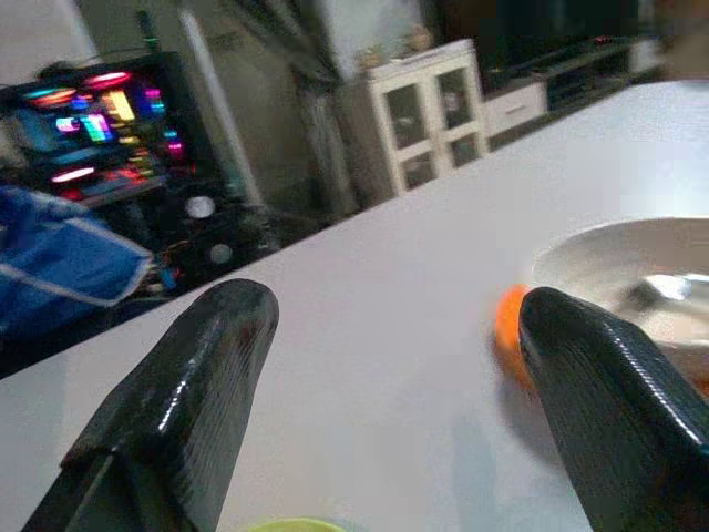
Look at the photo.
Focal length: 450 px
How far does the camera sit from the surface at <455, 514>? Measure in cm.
22.6 cm

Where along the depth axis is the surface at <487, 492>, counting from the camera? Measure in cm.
23.3 cm

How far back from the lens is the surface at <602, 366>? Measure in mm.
69 mm

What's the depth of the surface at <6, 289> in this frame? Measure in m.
0.609 m

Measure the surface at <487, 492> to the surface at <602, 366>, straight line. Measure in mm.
196 mm

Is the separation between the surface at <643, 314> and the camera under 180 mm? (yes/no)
no

